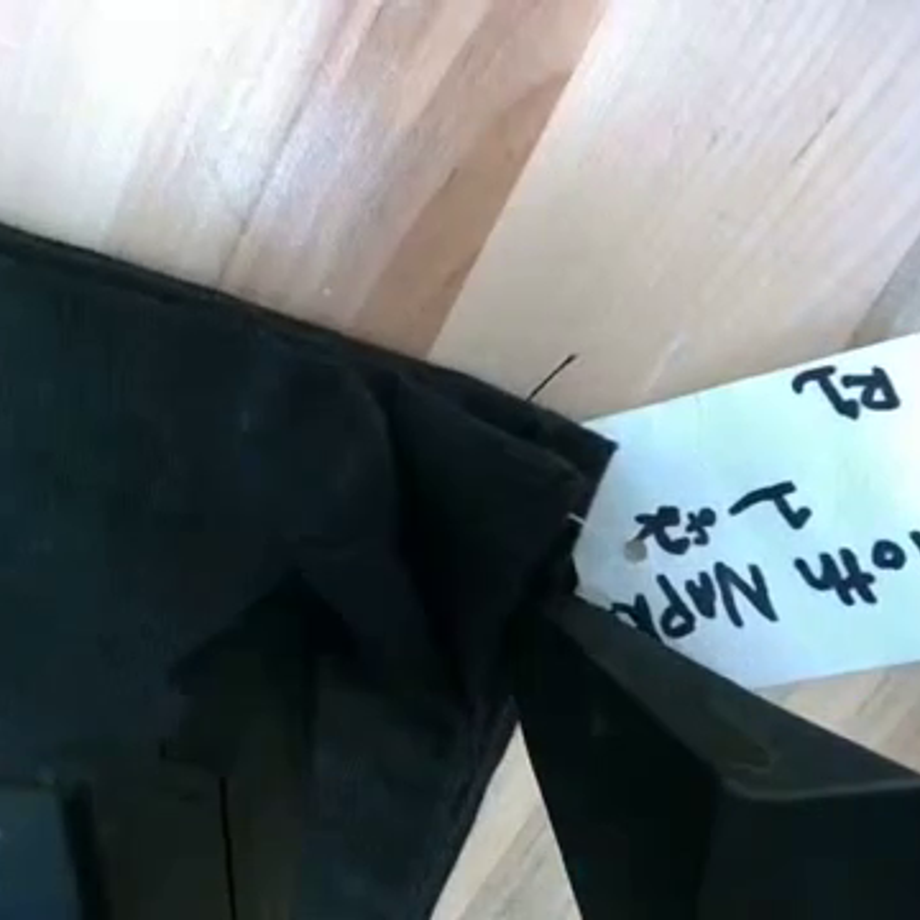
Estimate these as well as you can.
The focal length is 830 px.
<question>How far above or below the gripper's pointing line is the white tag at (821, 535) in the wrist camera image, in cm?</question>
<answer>up 1.4 centimetres</answer>
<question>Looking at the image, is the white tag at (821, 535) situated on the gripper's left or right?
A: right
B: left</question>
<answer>A</answer>
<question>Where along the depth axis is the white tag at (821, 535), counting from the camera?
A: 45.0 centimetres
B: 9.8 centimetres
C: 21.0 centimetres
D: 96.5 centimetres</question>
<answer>B</answer>
